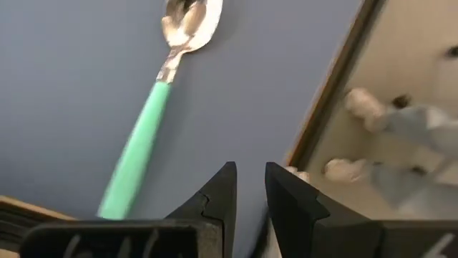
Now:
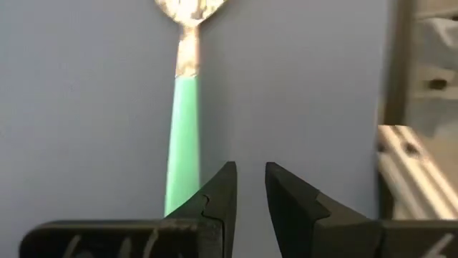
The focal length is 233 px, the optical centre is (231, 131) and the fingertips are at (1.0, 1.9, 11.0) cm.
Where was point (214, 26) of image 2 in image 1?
[197, 57]
